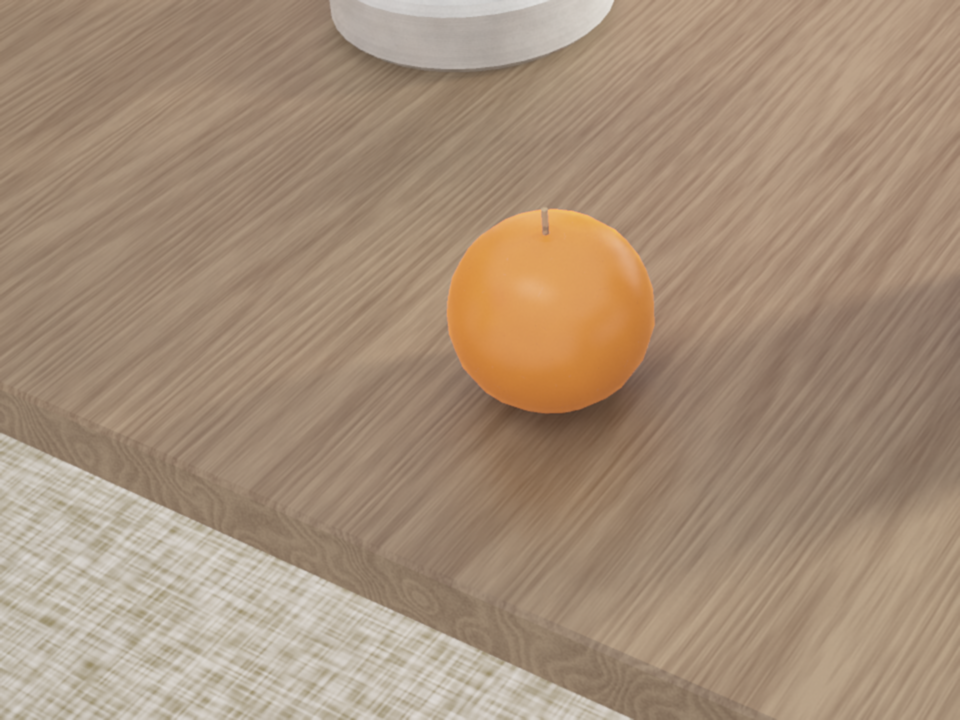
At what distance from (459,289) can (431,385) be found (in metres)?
0.056

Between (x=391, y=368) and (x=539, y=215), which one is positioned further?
(x=391, y=368)

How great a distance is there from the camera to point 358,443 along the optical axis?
2.232 feet

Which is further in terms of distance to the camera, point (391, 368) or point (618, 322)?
point (391, 368)

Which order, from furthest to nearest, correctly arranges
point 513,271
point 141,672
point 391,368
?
point 141,672, point 391,368, point 513,271

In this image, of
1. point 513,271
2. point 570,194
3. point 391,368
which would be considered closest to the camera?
point 513,271

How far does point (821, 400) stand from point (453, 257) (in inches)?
6.68

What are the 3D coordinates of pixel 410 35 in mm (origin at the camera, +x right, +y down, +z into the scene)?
(-32, -151, 870)

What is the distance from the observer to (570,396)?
65.6cm

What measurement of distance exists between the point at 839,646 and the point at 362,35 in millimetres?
423

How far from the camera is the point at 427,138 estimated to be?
838 mm

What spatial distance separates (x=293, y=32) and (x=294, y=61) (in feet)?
0.094

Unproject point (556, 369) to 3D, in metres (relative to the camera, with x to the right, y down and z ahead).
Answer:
(0.026, 0.003, 0.646)

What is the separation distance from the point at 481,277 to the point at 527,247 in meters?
0.019

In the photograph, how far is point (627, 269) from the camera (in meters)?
0.654

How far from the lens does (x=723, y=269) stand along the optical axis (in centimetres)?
74.6

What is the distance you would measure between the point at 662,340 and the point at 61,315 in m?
0.242

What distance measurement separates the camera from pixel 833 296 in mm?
727

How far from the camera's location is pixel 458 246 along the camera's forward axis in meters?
0.771

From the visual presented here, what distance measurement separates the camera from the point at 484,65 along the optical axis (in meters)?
0.874

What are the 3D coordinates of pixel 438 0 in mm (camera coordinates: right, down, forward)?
(-19, -166, 864)

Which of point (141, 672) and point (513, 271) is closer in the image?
point (513, 271)

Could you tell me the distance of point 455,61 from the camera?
873 millimetres
